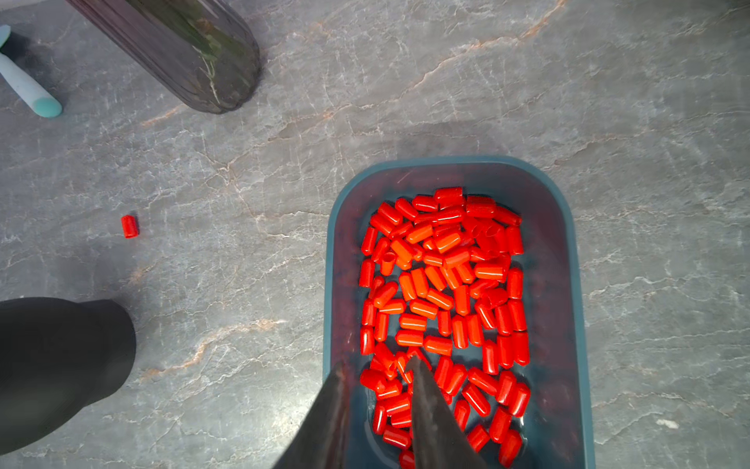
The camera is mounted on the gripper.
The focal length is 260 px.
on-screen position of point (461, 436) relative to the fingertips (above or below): below
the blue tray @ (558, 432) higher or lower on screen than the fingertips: lower
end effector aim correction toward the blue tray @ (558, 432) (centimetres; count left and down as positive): (-12.3, 10.8)
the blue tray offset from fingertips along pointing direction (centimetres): 4.1
